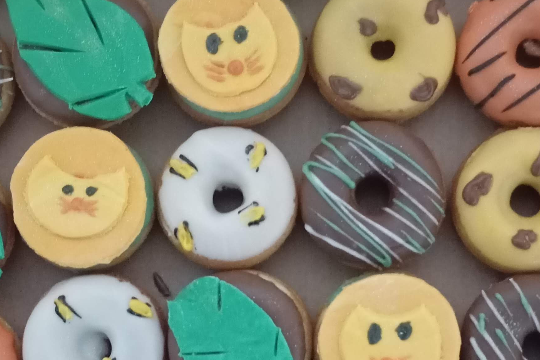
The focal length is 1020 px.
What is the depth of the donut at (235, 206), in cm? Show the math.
Endpoints: (227, 126), (227, 269)
True size ≈ 5.5 cm
Size in the image = 269 - 126 = 143 px
Depth = focal length * true size / size in the image = 1020 * 5.5 / 143 = 39.2 cm
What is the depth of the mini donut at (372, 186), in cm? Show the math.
Endpoints: (375, 121), (375, 268)
True size ≈ 5.9 cm
Size in the image = 268 - 121 = 147 px
Depth = focal length * true size / size in the image = 1020 * 5.9 / 147 = 40.9 cm
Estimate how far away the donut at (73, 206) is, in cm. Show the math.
Endpoints: (12, 199), (153, 199)
True size ≈ 5.3 cm
Size in the image = 153 - 12 = 141 px
Depth = focal length * true size / size in the image = 1020 * 5.3 / 141 = 38.3 cm
